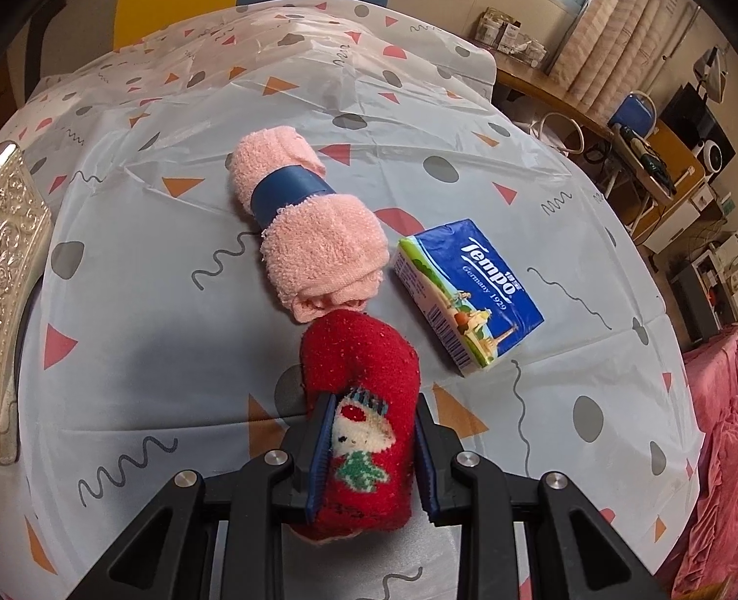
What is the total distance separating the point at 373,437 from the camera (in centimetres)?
8.6

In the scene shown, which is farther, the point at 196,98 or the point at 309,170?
the point at 196,98

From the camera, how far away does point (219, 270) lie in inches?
5.69

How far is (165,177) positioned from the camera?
168 mm

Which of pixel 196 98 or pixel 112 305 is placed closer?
pixel 112 305

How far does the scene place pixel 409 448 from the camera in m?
0.089

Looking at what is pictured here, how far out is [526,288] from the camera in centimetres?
18.0

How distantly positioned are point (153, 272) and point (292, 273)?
9.0cm

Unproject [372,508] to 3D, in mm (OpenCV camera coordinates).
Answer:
(1, 59, 71)

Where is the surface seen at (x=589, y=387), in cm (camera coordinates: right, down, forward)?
(14.5, 5.5, 15.2)

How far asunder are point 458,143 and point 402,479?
28.2 centimetres

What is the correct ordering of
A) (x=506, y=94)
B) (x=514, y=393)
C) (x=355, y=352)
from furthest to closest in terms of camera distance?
(x=506, y=94) → (x=514, y=393) → (x=355, y=352)

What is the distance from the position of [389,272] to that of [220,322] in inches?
3.59

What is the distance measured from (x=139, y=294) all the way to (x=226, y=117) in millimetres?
167

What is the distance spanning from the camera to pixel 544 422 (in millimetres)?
136

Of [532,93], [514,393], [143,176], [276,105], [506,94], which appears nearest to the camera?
[514,393]

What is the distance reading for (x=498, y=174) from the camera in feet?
0.797

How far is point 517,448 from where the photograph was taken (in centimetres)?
12.6

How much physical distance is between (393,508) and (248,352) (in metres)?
0.090

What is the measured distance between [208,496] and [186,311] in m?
0.097

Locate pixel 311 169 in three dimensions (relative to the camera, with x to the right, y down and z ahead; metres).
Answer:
(-0.030, -0.070, 0.147)

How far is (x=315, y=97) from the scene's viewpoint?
23.2cm

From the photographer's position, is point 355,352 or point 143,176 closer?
point 355,352
